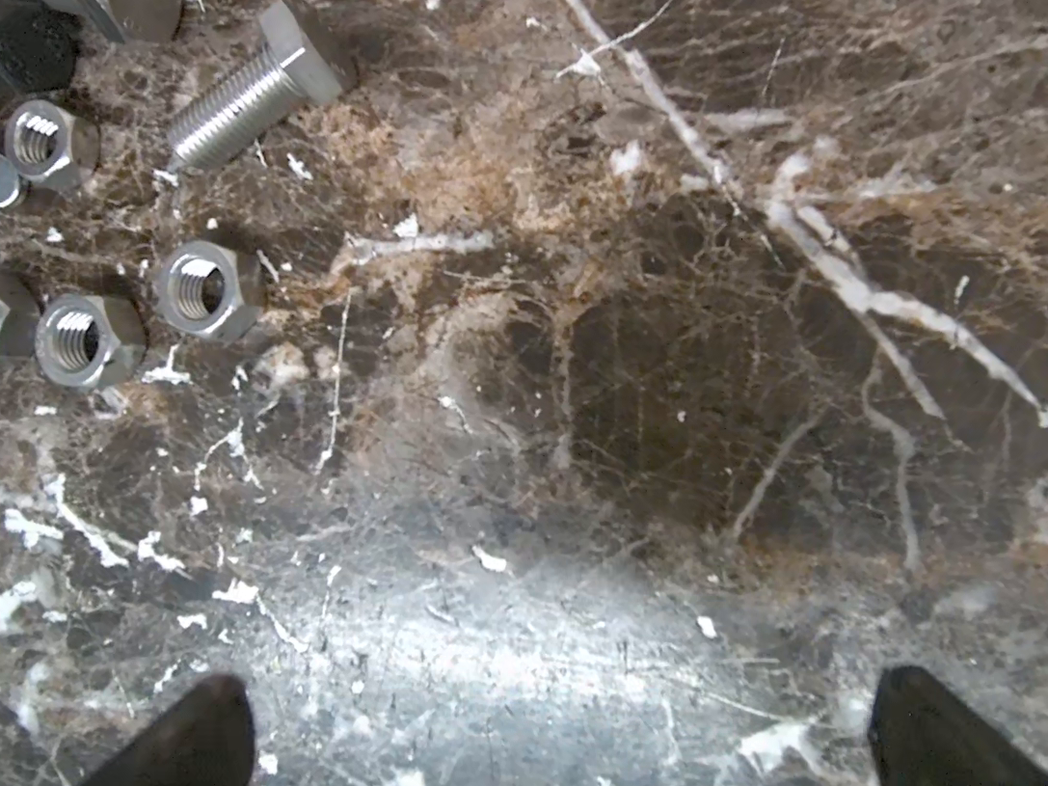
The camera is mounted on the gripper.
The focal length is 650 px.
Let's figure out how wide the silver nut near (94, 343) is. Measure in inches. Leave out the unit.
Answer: 1.1
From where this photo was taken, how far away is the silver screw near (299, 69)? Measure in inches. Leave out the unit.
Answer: 6.4
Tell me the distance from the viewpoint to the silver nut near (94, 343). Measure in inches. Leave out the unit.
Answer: 7.4
